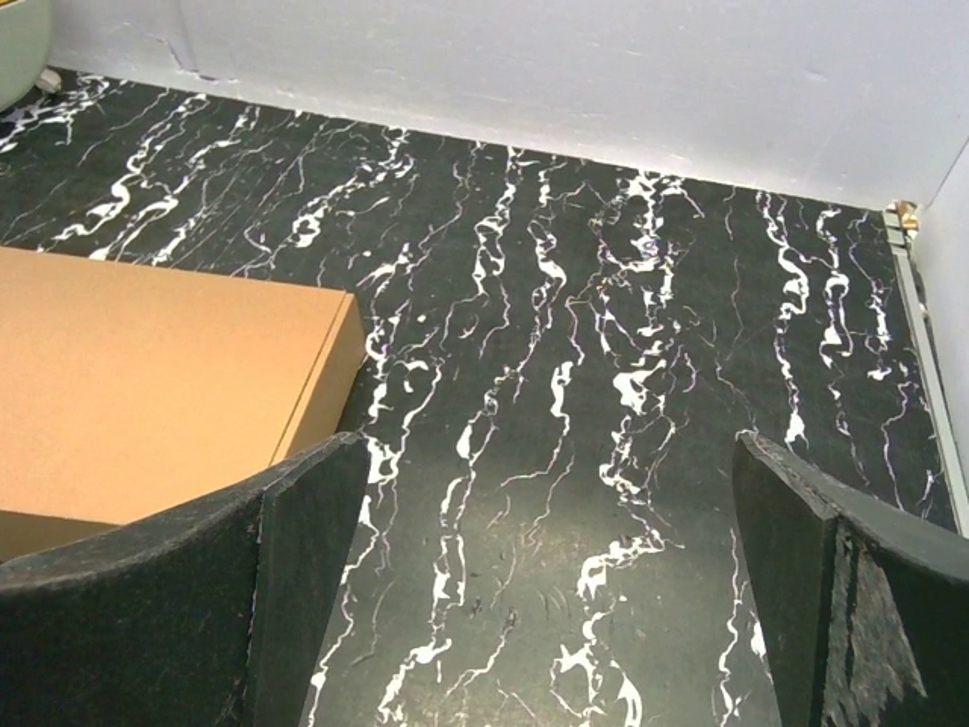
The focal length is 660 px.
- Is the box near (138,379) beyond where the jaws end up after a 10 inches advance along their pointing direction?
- nope
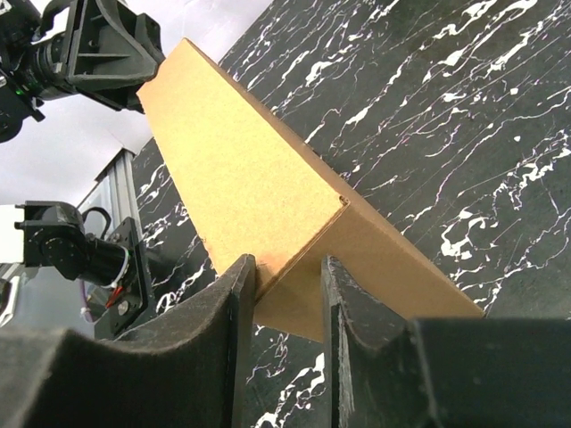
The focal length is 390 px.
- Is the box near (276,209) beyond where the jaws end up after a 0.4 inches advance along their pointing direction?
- yep
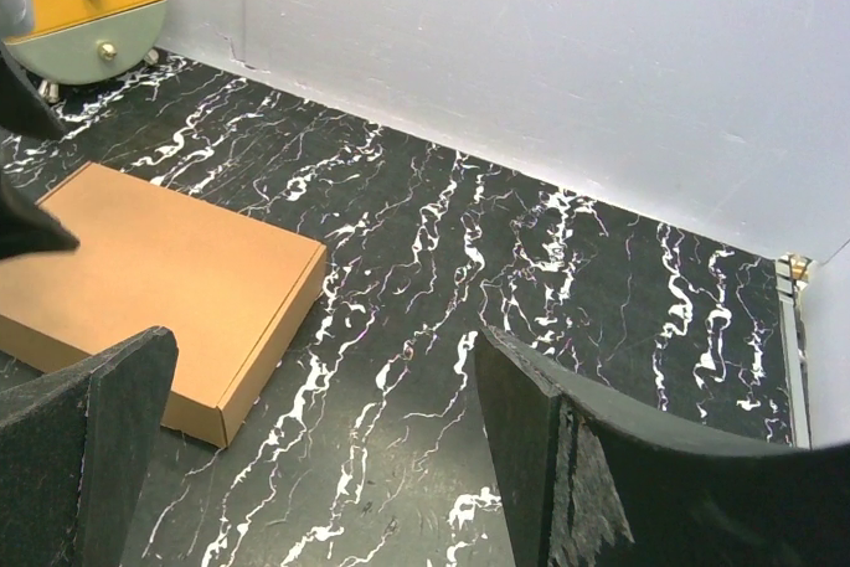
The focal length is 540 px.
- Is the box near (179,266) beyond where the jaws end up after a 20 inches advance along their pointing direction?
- nope
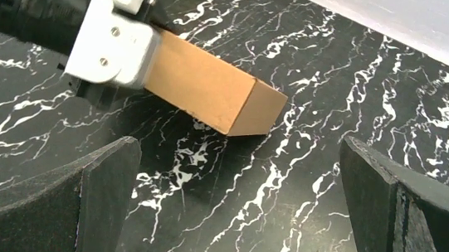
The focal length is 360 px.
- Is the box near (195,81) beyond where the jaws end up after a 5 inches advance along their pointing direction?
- yep
